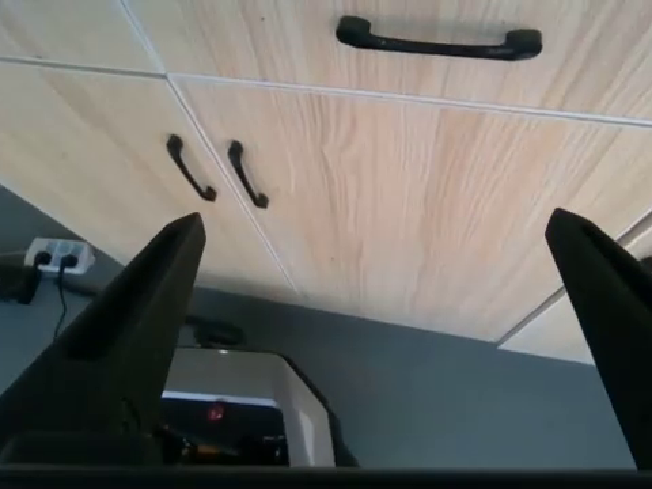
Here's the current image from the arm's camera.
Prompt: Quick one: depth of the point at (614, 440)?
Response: 0.866 meters

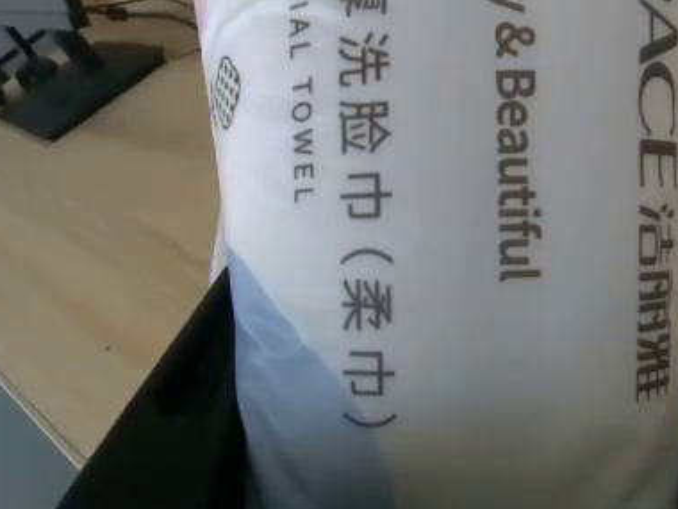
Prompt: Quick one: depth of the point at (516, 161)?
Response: 0.069 meters

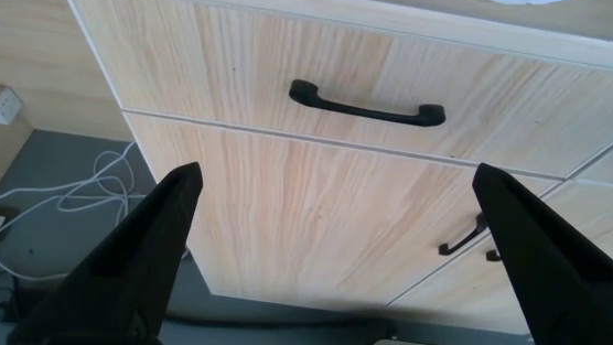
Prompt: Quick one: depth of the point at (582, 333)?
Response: 0.077 meters

